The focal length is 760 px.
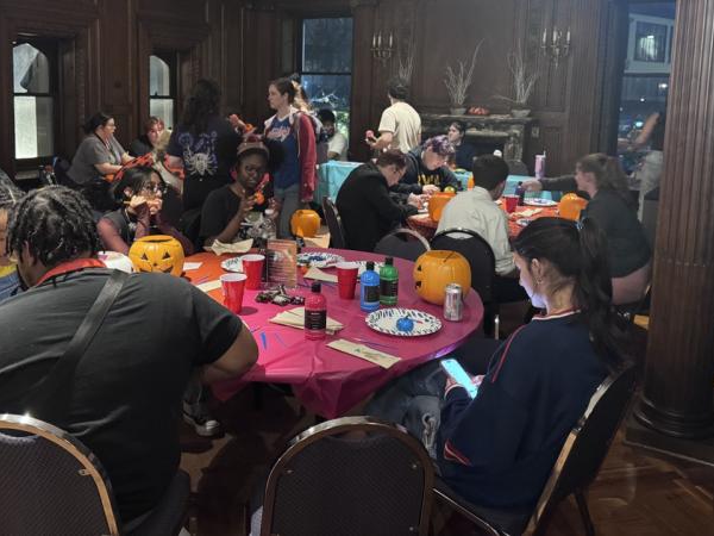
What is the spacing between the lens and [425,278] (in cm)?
286

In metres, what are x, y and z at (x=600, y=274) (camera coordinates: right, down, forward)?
(0.66, 0.02, 2.06)

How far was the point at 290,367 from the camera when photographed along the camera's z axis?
87.1 inches

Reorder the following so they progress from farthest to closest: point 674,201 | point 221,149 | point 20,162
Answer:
point 20,162, point 221,149, point 674,201

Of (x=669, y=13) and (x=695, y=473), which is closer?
(x=695, y=473)

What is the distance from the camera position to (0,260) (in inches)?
94.4

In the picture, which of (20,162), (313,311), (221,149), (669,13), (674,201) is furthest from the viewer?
(669,13)

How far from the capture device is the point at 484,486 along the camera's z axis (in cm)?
204

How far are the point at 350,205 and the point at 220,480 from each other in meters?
2.07

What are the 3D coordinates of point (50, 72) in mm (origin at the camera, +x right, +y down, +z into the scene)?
(-3114, -1990, 7584)

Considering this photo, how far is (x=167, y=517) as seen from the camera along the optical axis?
1862 millimetres

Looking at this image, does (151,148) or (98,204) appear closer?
(98,204)

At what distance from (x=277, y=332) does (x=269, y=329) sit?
4 centimetres

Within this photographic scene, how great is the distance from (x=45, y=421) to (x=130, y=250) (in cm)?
137

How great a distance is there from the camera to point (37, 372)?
61.6 inches

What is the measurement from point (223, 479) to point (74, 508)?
1430 mm

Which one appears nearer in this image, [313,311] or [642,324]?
[313,311]

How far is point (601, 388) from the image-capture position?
5.99 ft

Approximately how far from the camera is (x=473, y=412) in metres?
1.98

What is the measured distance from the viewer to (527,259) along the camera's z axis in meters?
2.14

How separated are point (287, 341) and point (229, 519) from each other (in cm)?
78

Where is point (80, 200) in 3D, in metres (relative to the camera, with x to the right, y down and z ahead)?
(-0.69, -0.17, 1.87)

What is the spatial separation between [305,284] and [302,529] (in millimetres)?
1517
